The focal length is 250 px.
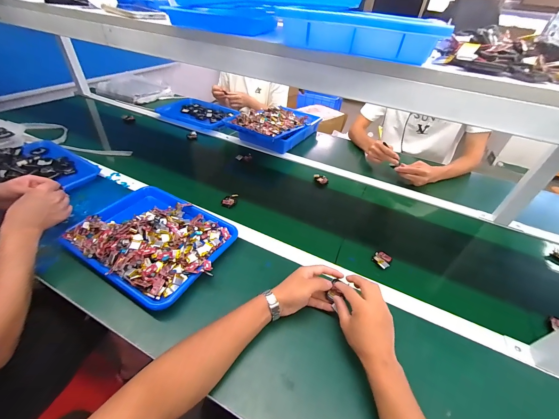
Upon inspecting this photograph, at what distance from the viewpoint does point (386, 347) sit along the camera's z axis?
38.7 cm

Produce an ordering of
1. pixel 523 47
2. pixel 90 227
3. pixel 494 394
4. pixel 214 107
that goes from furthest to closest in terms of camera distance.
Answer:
1. pixel 214 107
2. pixel 90 227
3. pixel 494 394
4. pixel 523 47

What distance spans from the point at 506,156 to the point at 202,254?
8.777 ft

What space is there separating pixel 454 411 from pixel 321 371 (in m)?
0.208

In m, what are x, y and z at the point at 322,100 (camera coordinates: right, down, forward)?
(0.454, -1.166, 2.662)

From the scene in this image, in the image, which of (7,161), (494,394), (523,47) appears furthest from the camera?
(7,161)

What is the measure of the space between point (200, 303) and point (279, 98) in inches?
43.23

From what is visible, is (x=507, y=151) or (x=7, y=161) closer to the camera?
(x=7, y=161)

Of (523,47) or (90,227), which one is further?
(90,227)

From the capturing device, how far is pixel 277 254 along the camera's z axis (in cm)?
60.4

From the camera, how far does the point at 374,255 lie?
0.607 m

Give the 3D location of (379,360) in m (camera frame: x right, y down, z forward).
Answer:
(0.148, 0.224, 0.371)

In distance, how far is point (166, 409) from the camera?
0.329 meters

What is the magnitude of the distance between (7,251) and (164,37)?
18.74 inches

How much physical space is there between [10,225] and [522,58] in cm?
84.7

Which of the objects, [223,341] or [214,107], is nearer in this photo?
[223,341]

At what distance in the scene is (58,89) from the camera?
1.596 metres

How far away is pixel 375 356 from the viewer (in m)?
0.373

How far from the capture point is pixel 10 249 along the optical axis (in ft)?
1.494

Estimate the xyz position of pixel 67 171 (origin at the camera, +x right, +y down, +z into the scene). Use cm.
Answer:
(-62.9, -11.4, 74.1)

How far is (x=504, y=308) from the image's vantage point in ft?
1.814

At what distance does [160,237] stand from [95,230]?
0.476 ft

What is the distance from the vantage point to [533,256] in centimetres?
69.7
